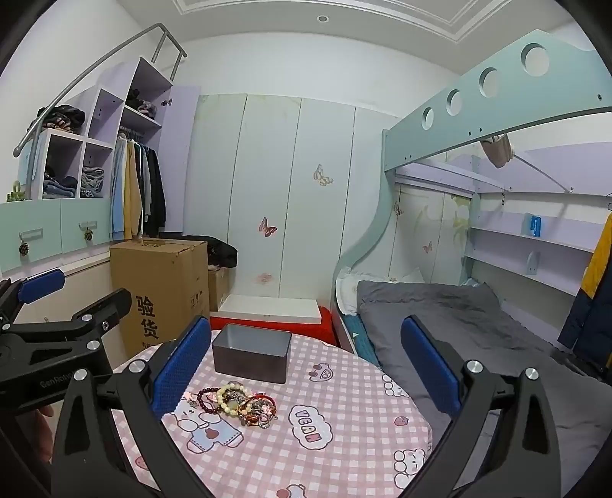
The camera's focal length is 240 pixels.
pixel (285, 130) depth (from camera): 1.47 m.
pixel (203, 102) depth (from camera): 1.38 m.
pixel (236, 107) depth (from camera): 1.41 m.
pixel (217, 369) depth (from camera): 0.39 m.
